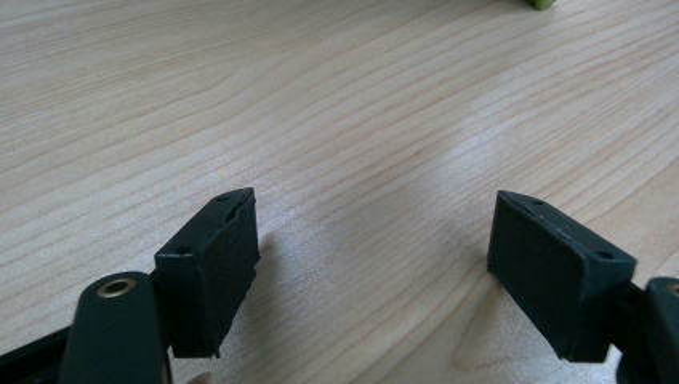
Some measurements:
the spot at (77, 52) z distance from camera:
14.8 cm
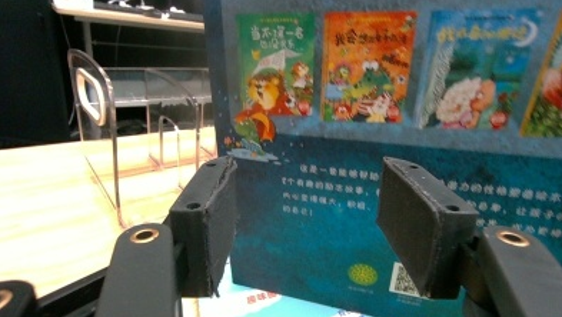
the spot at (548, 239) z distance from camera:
15.8 cm
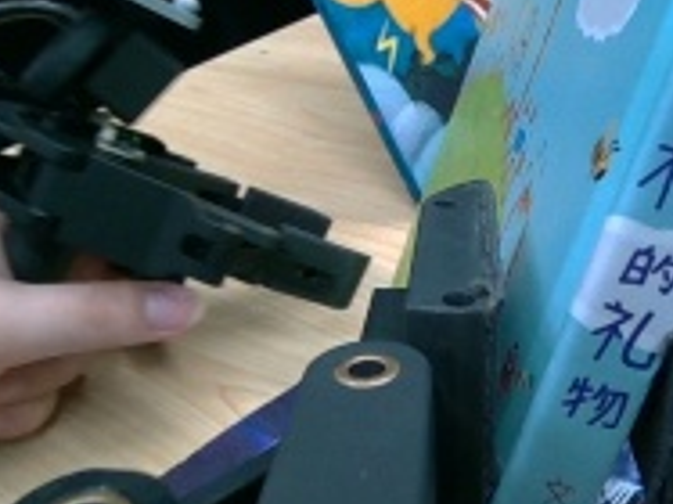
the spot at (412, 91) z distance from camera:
39.9 cm
